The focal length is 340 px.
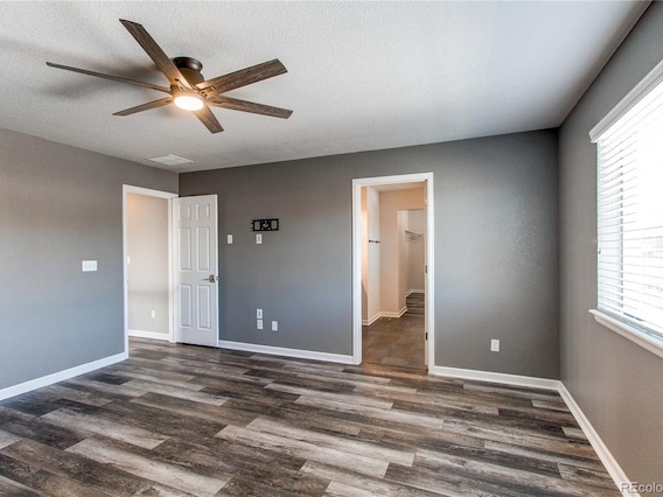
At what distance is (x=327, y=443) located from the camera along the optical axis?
92.9 inches

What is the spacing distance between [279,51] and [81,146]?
2968mm

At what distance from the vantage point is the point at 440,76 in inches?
89.8

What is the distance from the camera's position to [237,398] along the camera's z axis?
308 cm

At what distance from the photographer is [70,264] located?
360 cm

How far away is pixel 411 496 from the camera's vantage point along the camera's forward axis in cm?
187

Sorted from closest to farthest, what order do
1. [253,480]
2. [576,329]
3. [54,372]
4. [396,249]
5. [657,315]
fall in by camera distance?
[657,315]
[253,480]
[576,329]
[54,372]
[396,249]

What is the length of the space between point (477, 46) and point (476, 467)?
2.51 meters

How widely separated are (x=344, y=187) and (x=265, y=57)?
2.16m

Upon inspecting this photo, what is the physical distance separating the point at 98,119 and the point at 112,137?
1.55 ft

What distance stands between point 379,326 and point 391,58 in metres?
4.67

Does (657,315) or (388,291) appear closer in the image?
(657,315)

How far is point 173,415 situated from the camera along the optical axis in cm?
276

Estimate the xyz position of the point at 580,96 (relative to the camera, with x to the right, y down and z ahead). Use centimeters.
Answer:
(185, -113, 257)

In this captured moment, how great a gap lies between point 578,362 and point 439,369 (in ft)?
4.20

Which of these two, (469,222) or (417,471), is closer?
(417,471)

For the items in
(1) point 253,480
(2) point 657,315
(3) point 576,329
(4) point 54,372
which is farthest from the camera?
(4) point 54,372

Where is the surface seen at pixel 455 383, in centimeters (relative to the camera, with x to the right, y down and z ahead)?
(124, 135, 343)

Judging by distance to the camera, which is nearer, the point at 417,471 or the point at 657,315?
the point at 657,315

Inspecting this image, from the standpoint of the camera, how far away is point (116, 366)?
3911 mm

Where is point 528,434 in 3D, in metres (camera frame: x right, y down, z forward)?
(1.41, 1.34, 2.48)

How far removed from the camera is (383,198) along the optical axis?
22.6ft

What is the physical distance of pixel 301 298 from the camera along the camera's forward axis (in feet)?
14.1
